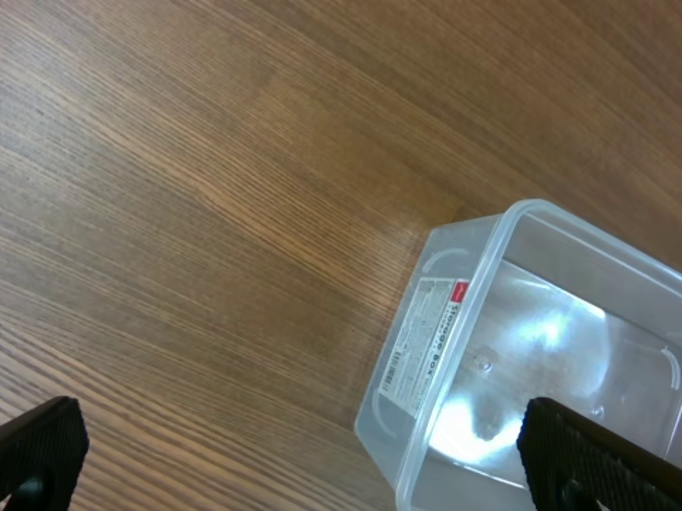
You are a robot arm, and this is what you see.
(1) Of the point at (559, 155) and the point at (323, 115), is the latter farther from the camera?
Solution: Nope
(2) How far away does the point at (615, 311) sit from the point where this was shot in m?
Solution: Around 0.40 m
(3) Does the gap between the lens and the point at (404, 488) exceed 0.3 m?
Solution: Nope
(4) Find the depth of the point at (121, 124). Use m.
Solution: Around 0.27 m
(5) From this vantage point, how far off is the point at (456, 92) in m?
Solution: Around 0.35 m
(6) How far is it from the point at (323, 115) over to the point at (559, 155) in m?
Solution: Around 0.20 m
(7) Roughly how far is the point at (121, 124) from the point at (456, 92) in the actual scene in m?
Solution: Around 0.24 m
